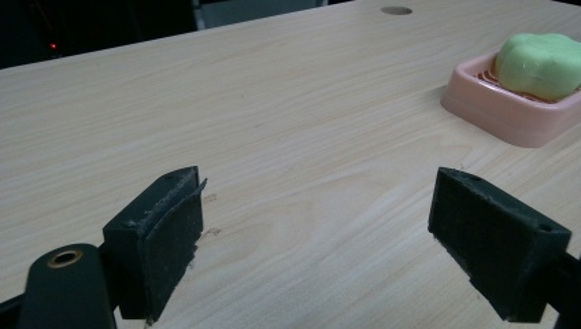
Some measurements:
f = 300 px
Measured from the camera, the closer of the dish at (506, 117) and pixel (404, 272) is pixel (404, 272).
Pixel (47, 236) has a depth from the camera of 17.3 cm.
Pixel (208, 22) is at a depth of 98.2 cm.
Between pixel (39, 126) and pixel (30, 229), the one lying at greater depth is pixel (39, 126).
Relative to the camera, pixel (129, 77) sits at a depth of 31.5 cm.
